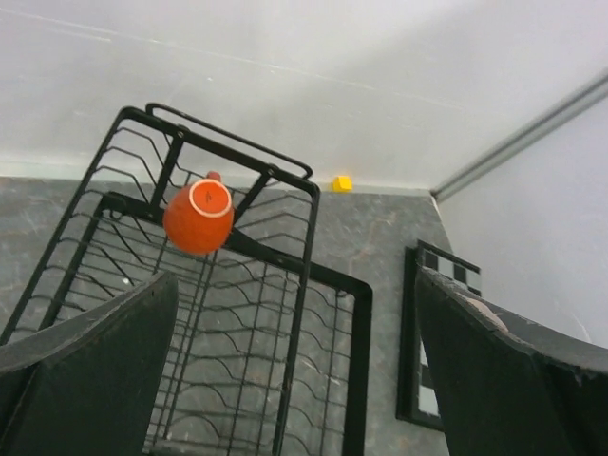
gripper advance to level with the orange mug at (199, 213) - 15.6 cm
lateral move to align with the orange mug at (199, 213) - 8.3 cm left
